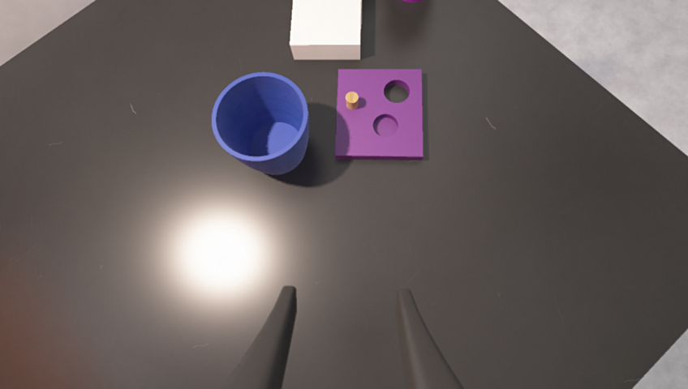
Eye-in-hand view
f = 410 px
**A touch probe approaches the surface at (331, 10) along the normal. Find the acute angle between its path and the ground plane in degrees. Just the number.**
90

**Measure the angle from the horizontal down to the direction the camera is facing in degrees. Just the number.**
74

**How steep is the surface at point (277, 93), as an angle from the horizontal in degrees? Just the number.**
83

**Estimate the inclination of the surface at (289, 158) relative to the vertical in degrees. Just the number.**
7

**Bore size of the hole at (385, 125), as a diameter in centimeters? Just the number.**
3

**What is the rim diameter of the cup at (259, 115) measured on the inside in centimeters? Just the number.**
8

